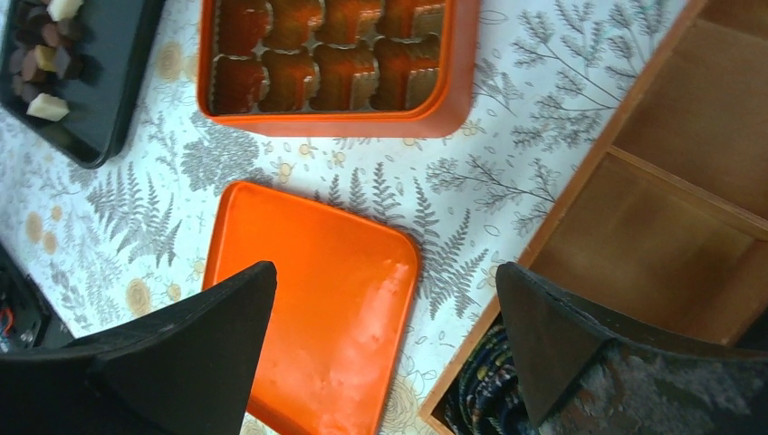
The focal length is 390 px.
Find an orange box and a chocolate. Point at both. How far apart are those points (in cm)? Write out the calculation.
Orange box: pixel (433, 120), depth ≈ 22.2 cm
Chocolate: pixel (68, 62), depth ≈ 41.5 cm
Offset in the image plane ≈ 38.5 cm
Depth offset = 41.5 - 22.2 = 19.3 cm
Distance = √(offset in the image plane² + depth offset²) = √(38.5² + 19.3²) = 43.1 cm
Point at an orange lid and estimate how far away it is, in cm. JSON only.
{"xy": [345, 260], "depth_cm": 29.1}
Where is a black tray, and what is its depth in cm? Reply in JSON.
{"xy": [89, 133], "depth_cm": 43.0}
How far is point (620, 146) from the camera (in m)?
0.21
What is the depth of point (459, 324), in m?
0.26
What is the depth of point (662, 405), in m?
0.06
